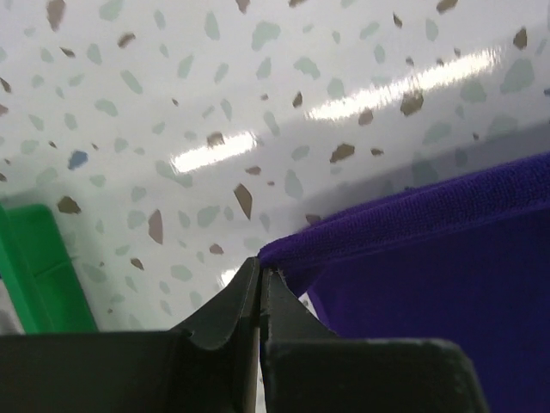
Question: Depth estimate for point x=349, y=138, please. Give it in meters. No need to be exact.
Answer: I'd estimate 0.23 m.

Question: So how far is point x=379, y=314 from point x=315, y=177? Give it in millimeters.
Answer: It's about 109 mm.

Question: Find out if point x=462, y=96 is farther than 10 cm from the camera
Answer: yes

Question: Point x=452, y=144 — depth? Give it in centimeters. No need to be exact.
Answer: About 23 cm from the camera.

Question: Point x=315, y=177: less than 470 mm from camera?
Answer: yes

